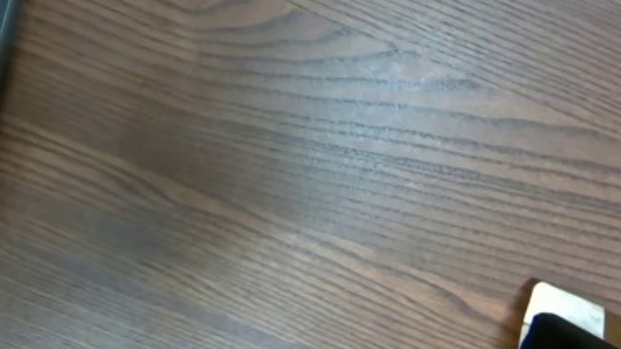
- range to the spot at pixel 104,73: 31 cm.
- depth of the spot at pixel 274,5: 31 cm.
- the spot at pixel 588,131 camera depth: 35 cm.
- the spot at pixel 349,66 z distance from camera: 32 cm.
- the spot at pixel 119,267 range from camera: 32 cm.
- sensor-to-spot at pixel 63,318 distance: 32 cm.
